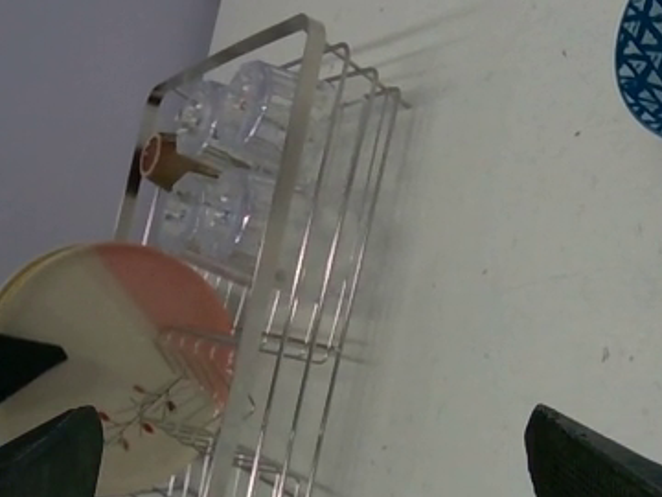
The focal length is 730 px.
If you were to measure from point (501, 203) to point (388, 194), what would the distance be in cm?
11.2

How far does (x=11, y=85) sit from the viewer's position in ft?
2.731

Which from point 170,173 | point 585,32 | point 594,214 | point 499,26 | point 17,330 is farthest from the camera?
point 170,173

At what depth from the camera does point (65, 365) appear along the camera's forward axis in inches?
22.17

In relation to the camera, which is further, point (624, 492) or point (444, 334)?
point (444, 334)

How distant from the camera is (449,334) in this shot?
1.470ft

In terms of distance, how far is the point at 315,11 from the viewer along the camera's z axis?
0.708m

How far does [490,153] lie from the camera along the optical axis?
1.517 ft

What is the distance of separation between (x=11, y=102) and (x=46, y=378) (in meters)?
0.409

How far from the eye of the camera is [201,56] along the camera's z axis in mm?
964

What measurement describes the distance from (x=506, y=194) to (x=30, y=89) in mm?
627

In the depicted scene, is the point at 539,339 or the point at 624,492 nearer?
the point at 624,492

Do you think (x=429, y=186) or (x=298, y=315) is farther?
(x=298, y=315)

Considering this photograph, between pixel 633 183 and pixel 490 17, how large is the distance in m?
0.180

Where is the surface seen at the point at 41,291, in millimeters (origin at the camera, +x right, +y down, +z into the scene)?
(-229, 34, 565)

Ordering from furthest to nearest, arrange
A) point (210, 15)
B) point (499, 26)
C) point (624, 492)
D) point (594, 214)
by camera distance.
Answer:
1. point (210, 15)
2. point (499, 26)
3. point (594, 214)
4. point (624, 492)

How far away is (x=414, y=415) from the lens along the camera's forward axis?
1.489ft

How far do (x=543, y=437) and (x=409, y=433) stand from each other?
0.329 meters

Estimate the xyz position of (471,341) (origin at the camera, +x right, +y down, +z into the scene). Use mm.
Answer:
(84, 56, 432)

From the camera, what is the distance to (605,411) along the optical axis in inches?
13.72

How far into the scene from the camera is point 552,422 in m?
0.131

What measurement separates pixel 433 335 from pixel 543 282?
8.7 cm

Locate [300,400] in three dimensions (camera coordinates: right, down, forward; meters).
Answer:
(-0.023, 0.117, 0.551)
